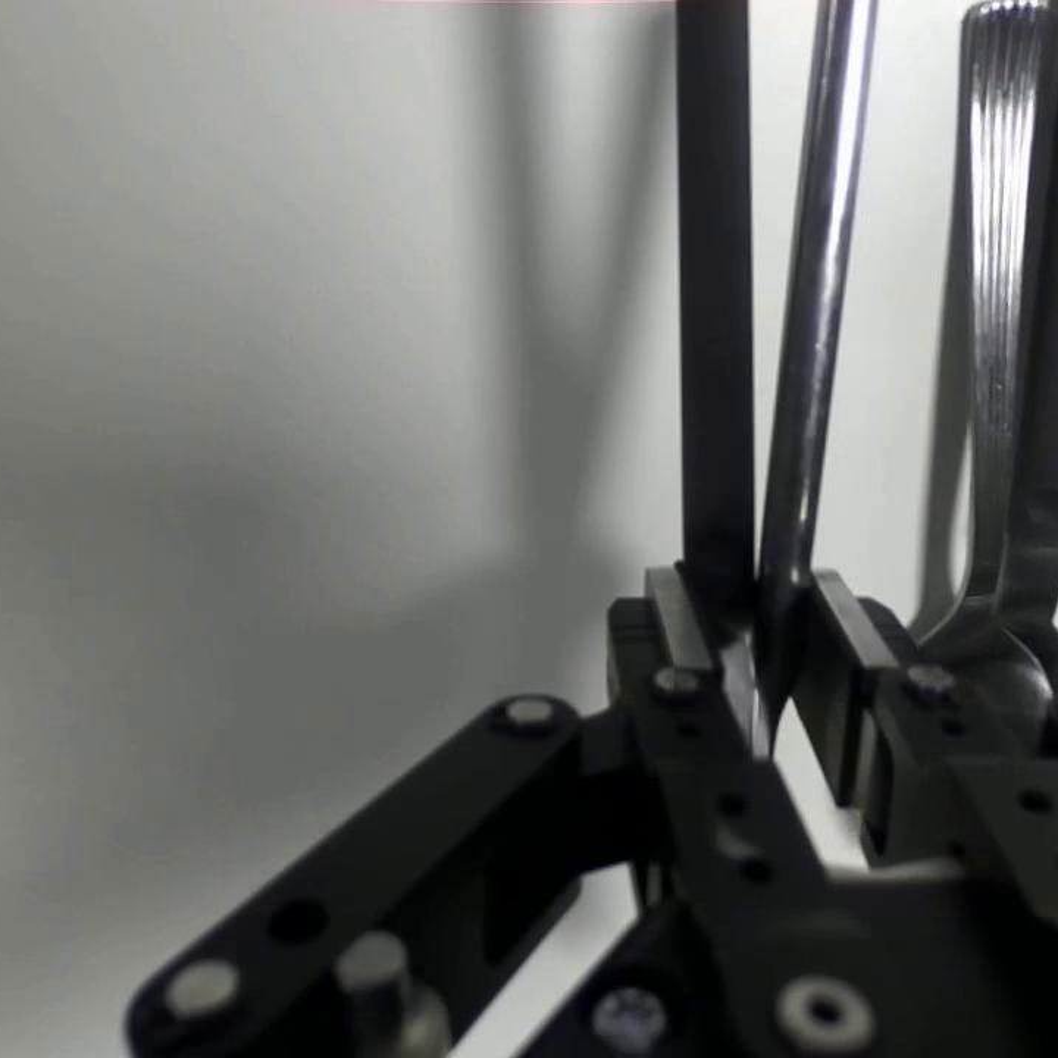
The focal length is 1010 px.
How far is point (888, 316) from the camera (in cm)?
20.1
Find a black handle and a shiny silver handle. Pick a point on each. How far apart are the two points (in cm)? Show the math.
Black handle: pixel (717, 296), depth ~ 15.5 cm
Shiny silver handle: pixel (820, 296), depth ~ 15.0 cm
Offset across the image ~ 1.5 cm
Depth offset = 15.5 - 15.0 = 0.5 cm
Distance = sqrt(offset across the image**2 + depth offset**2) = sqrt(1.5**2 + 0.5**2) = 1.6 cm
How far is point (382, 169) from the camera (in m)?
0.186
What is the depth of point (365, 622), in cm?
22.1
